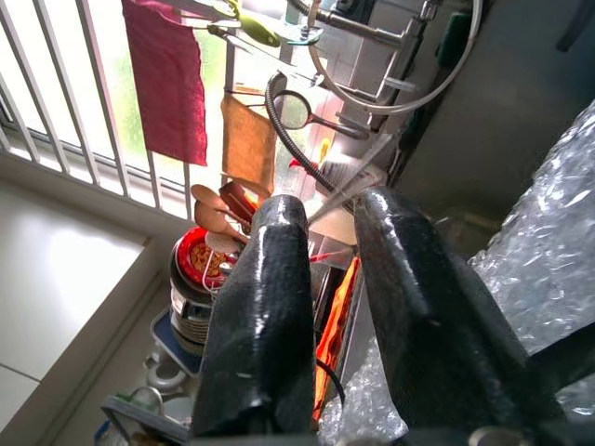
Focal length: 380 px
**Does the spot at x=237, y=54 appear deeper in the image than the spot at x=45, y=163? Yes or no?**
No.

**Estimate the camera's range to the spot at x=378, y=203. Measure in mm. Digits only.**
84

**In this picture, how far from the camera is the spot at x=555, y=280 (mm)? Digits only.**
104

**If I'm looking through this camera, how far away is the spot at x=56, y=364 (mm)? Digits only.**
933

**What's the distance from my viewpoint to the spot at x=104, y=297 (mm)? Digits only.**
1043

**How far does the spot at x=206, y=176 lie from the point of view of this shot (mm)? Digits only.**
969

